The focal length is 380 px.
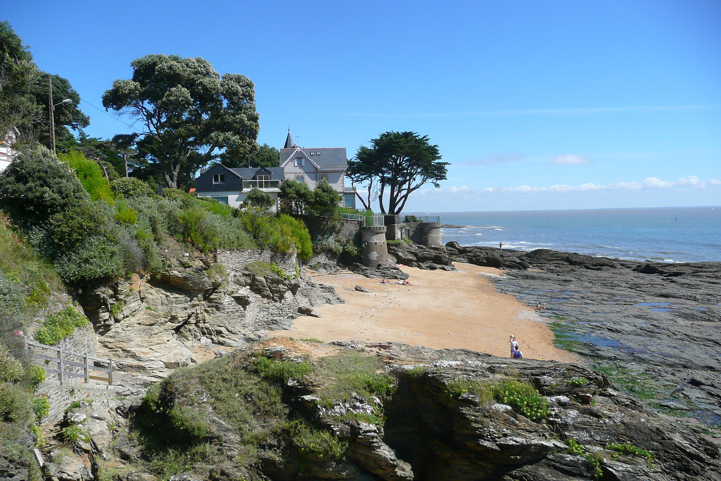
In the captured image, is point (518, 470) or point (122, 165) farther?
point (122, 165)

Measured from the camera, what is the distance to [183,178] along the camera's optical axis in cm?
4056

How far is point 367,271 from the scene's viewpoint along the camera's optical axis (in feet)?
112

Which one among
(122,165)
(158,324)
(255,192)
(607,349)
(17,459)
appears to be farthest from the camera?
(122,165)

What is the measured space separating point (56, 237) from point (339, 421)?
1105 centimetres

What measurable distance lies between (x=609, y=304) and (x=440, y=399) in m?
22.1

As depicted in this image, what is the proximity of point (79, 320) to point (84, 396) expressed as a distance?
3.24 meters

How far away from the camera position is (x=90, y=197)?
1408 cm

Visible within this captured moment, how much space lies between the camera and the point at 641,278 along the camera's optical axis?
32.6 metres

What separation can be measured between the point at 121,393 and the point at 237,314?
25.9 ft

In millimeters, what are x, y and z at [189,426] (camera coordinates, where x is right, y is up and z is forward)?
(-3824, -4150, 8547)

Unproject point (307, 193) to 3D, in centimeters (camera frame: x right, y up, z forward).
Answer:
(-444, 390, 3186)

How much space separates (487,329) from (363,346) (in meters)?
10.1

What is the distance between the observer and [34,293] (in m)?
10.5

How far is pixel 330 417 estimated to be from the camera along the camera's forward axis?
830 centimetres

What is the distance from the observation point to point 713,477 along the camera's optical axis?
7645mm

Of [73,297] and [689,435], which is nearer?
[689,435]

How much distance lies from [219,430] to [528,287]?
2851 cm

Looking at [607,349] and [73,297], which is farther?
[607,349]

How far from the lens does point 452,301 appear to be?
25844 mm

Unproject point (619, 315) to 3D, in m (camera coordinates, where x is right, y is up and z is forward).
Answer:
(15.33, -4.42, 22.59)

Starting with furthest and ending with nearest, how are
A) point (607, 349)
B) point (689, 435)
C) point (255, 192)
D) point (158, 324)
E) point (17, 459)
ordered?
point (255, 192)
point (607, 349)
point (158, 324)
point (689, 435)
point (17, 459)

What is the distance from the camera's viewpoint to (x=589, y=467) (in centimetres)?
757
